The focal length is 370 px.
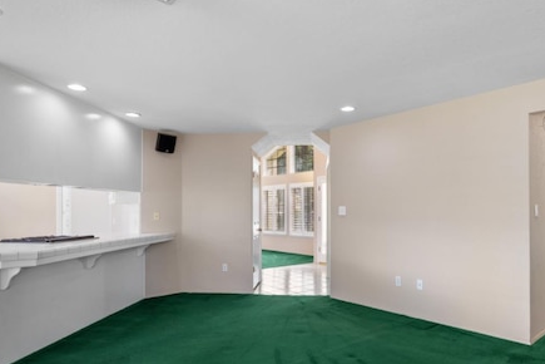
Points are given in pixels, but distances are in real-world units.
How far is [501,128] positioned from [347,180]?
81.9 inches

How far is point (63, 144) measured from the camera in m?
3.98

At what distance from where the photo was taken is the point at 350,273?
16.7 feet

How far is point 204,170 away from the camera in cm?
588

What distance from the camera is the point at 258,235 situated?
20.5ft

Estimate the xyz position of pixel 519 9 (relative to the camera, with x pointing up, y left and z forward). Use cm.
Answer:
(103, -150, 225)

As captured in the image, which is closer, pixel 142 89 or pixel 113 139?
pixel 142 89

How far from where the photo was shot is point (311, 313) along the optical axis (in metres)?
4.51

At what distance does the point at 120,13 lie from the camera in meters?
2.42

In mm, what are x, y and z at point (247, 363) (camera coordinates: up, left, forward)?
(-1534, 208, 3004)

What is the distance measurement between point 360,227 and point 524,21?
10.2ft

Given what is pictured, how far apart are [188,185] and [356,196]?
8.60 ft

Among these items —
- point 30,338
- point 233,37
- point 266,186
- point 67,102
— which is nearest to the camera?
point 233,37

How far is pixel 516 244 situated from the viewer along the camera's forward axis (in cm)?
341

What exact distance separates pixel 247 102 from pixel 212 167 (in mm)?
1903

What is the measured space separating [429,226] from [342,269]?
1.50 metres

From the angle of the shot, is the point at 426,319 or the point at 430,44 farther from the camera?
the point at 426,319

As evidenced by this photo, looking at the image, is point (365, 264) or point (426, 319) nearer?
point (426, 319)

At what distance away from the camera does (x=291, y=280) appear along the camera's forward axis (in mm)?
6716

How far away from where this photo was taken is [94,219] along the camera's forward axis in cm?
556

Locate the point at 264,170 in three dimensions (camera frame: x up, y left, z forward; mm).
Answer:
(342, 213, 11853)

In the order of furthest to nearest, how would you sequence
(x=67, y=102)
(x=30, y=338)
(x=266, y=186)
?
(x=266, y=186)
(x=67, y=102)
(x=30, y=338)

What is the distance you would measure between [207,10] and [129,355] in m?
2.88
